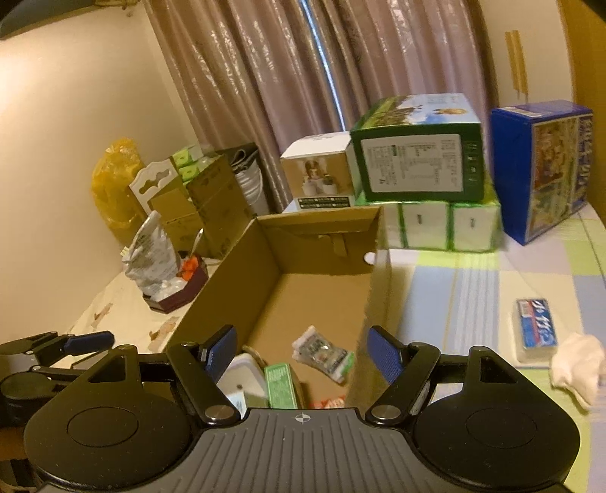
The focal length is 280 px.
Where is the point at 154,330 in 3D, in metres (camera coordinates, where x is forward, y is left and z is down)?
(0.960, 0.569, 0.263)

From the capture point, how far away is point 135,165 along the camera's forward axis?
1.262 metres

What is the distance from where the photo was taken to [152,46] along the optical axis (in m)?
1.331

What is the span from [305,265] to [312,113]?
1.195 meters

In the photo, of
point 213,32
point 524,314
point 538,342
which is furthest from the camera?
point 213,32

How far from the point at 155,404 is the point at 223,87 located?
184.4 cm

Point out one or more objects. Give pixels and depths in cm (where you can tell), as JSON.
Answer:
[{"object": "blue pack", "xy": [536, 326], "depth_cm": 25.4}, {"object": "white rag", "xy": [576, 366]}, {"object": "small green pack", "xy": [280, 387], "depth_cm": 29.0}, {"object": "crinkly snack bag", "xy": [324, 354], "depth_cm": 34.8}, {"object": "cloth", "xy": [473, 303], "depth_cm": 35.4}]

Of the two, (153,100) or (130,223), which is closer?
(130,223)

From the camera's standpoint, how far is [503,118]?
0.314 meters

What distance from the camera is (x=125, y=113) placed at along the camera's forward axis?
133.0cm

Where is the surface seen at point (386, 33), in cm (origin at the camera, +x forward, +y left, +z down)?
(95.0, -39.0, -105.2)

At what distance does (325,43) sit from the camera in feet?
3.455

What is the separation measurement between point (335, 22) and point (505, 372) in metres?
1.475

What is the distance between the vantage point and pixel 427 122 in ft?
1.103

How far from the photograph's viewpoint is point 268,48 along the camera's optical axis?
46.71 inches

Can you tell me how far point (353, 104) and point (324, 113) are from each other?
18.4cm

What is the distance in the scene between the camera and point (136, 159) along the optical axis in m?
1.281

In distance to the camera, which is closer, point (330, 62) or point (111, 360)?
point (111, 360)
